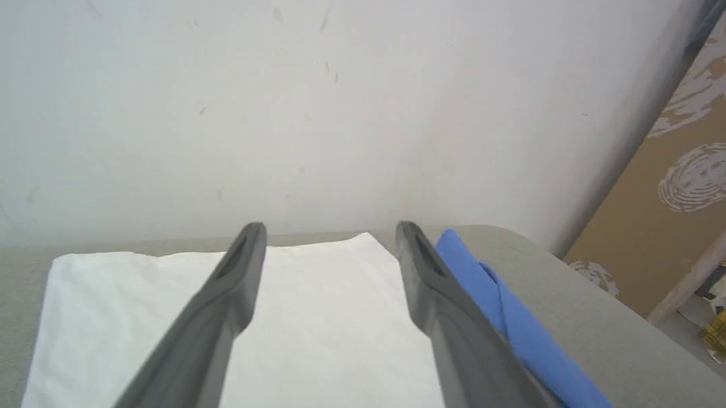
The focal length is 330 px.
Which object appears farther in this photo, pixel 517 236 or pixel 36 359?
pixel 517 236

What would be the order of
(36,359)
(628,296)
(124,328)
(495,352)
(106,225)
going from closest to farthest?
(495,352) → (36,359) → (124,328) → (106,225) → (628,296)

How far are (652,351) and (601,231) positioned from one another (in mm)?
681

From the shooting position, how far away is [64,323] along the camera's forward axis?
0.243 m

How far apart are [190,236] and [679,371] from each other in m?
0.651

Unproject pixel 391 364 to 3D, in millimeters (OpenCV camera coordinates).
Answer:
(23, 134, 287)

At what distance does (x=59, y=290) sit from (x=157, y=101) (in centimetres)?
23.6

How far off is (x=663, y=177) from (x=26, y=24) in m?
1.242

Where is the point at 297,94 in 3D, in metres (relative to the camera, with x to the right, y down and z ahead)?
(-0.096, -0.158, 0.466)

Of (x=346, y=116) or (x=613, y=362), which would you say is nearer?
(x=613, y=362)

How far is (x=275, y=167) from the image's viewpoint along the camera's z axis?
513 millimetres

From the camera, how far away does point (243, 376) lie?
244 mm

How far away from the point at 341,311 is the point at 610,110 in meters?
0.896

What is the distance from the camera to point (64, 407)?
194mm

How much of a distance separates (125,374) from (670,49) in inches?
48.23

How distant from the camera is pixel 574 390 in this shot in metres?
0.291

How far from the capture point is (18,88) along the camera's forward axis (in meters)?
0.319

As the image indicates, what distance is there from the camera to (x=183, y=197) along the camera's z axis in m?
0.470

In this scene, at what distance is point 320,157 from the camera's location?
1.776 feet

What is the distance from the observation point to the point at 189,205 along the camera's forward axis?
481 millimetres

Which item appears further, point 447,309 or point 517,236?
point 517,236

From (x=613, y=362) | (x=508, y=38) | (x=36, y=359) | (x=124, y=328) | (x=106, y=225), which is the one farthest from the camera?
(x=508, y=38)

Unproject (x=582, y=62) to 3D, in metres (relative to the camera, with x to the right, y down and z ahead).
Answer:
(0.467, -0.301, 0.707)
